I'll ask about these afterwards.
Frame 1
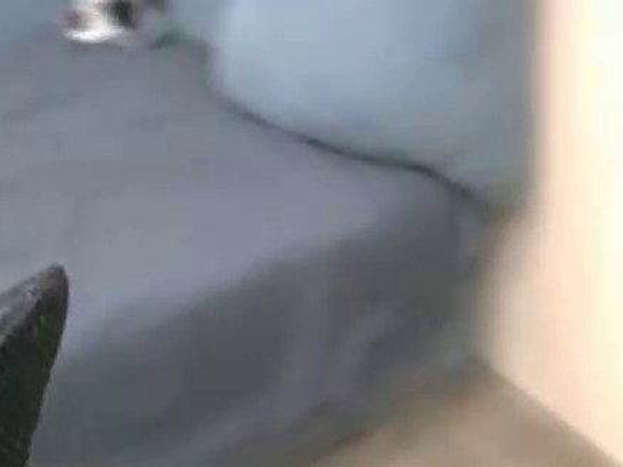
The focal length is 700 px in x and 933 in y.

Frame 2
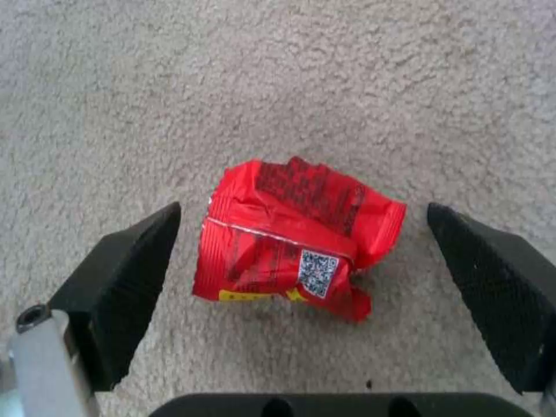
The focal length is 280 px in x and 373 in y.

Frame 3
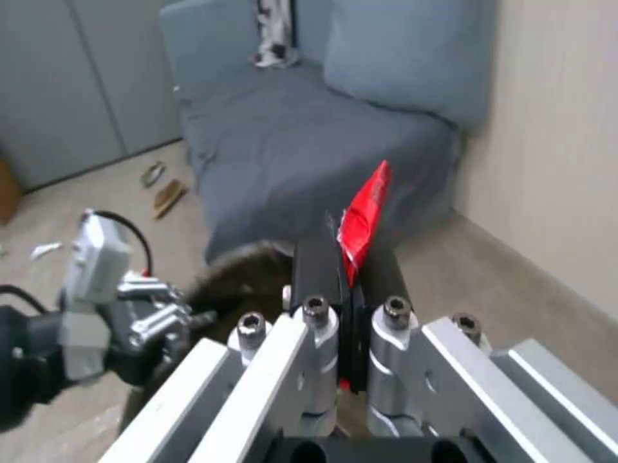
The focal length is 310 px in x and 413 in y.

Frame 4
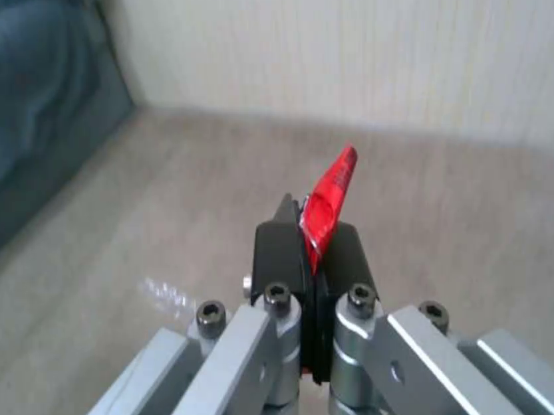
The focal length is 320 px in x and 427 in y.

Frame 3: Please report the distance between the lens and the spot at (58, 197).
Around 171 centimetres.
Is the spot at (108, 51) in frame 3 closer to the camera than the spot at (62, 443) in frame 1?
Nope.
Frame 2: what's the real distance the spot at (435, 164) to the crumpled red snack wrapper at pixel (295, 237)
Around 8 centimetres.
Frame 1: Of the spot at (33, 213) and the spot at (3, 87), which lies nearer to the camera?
The spot at (33, 213).
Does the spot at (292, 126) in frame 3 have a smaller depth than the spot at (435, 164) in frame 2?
Nope.
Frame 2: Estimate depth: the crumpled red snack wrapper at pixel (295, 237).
Around 10 centimetres.
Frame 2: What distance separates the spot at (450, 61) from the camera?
Around 14 centimetres.
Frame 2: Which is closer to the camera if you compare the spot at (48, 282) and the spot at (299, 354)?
The spot at (299, 354).
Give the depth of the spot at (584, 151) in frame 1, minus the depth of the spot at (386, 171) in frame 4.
28 centimetres.
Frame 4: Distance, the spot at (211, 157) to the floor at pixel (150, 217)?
Around 18 centimetres.
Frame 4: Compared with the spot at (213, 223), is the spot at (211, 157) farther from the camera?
Yep.
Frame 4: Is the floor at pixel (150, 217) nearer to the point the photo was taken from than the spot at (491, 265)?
Nope.
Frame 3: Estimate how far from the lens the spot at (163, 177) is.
Around 170 centimetres.
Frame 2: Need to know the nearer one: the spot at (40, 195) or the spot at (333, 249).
The spot at (333, 249).
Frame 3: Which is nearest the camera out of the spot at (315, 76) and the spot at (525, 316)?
The spot at (525, 316).
